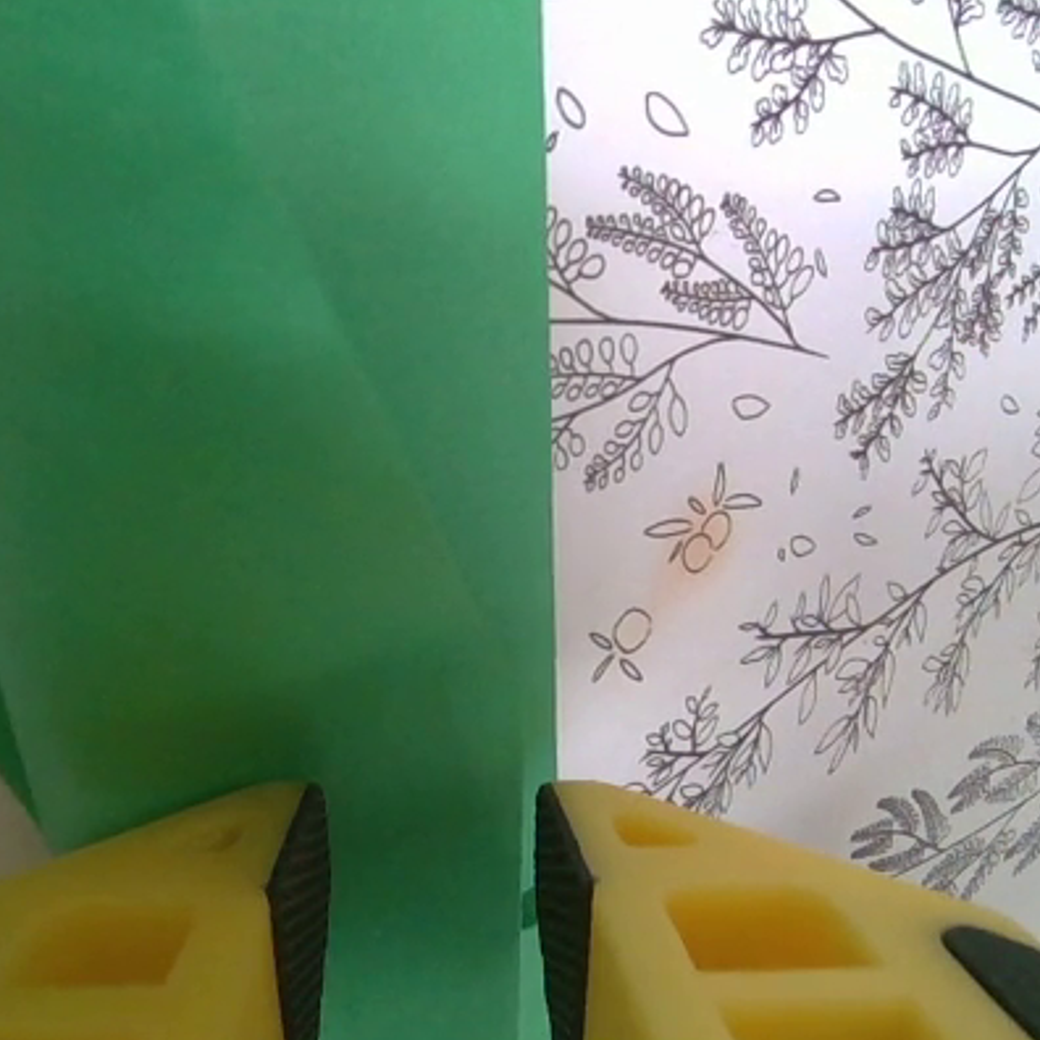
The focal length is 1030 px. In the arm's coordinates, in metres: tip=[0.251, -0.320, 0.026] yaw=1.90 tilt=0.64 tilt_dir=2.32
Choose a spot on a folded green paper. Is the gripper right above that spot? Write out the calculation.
Folded green paper: pixel (172, 345)
Going straight down, the gripper lands at: (404, 802)
Offset right in the image ≈ -0.021 m
Offset up in the image ≈ 0.045 m
Image right, in the arm's axes = (cos(yaw), sin(yaw)) = (cos(1.90), sin(1.90)) = (-0.323, 0.946)
Image up, in the arm's axes = (-sin(yaw), cos(yaw)) = (-0.946, -0.323)
Move = offset right * image right + offset up * image up = -0.021 * (-0.323, 0.946) + 0.045 * (-0.946, -0.323) = (-0.036, -0.034) m
Goal = tip + move = (0.251, -0.320) + (-0.036, -0.034) = (0.215, -0.354) m
Length of the move = sqrt((-0.036)^2 + (-0.034)^2) = 0.050 m
Lined up (within 0.02 m)? 0.050 >= 0.02, so no
